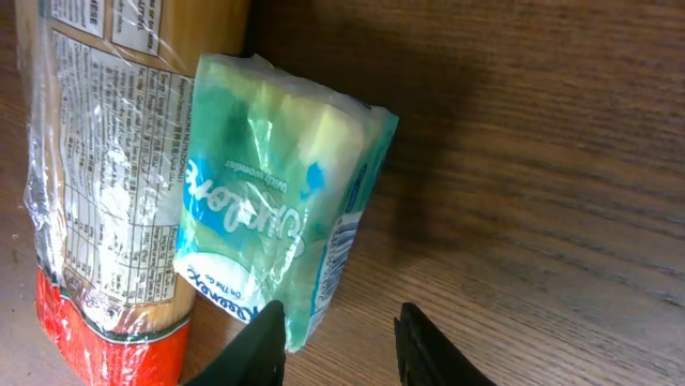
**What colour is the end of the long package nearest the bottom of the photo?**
Bright red

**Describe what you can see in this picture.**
Two plastic-wrapped packages lie next to each other on a wooden surface. The smaller one has a soft, crinkled wrapper, and the longer one beside it is covered in printed text. Two dark gripper tips reach in from the bottom edge.

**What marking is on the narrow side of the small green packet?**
It has a barcode made of thin parallel lines.

**Depth comparison between the spot at (85, 367) and the spot at (423, 276): which is farther?**
the spot at (85, 367)

**what is distance of the tissue pack seen at (280, 219) to the camera**
9.2 cm

**What's the z-distance of the point seen at (108, 182) from the camera?**
10.3 cm

**From where this photo was taken, how far away is the spot at (82, 336)?**
13.8 cm

